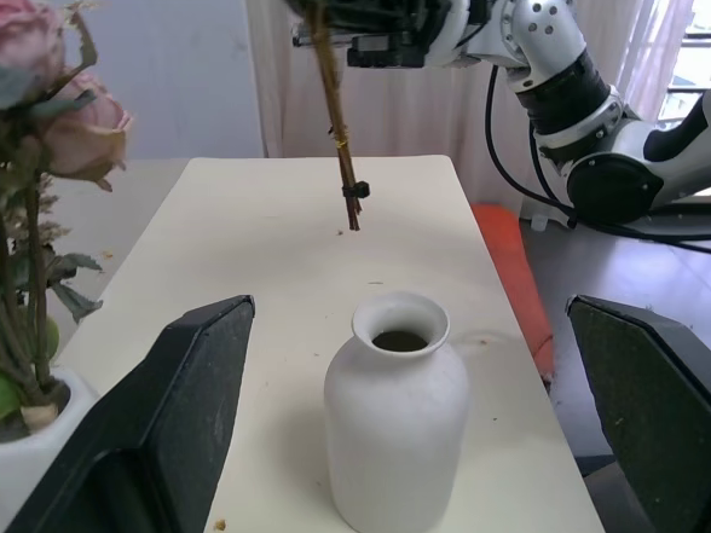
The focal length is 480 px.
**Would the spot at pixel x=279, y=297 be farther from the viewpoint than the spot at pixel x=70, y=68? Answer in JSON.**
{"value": true}

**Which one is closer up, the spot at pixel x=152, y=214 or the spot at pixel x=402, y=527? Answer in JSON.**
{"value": "spot at pixel x=402, y=527"}

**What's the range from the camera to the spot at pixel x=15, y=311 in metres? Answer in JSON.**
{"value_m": 0.17}

